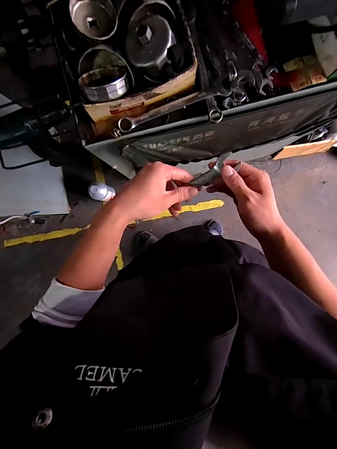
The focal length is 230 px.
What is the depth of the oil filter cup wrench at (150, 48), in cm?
35.6
